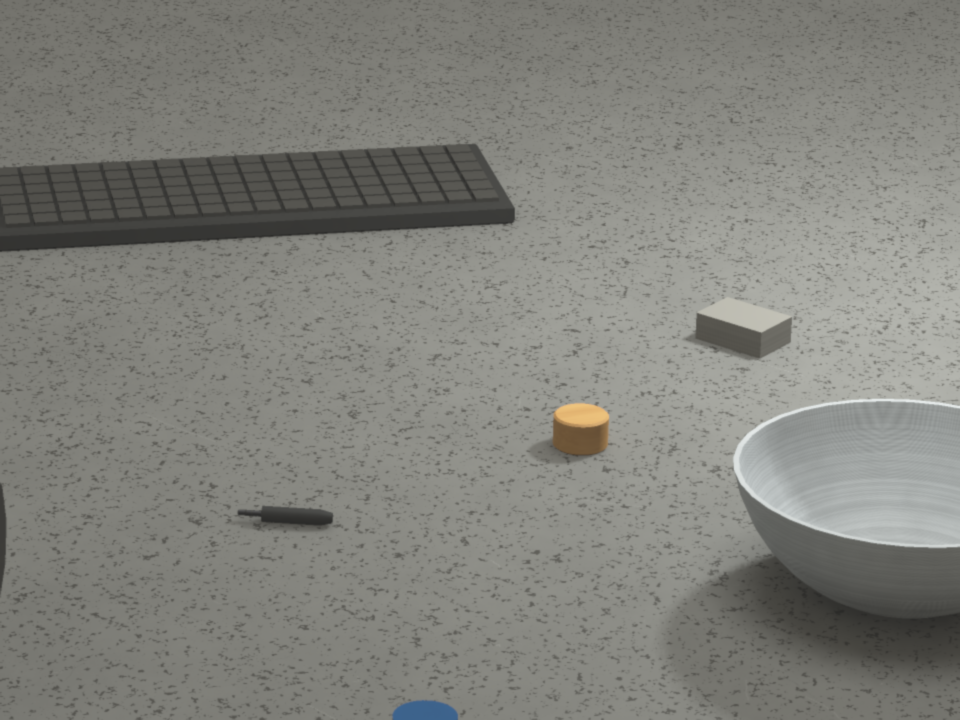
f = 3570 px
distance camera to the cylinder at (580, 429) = 2.11 m
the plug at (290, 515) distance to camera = 2.02 m
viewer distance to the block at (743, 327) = 2.26 m
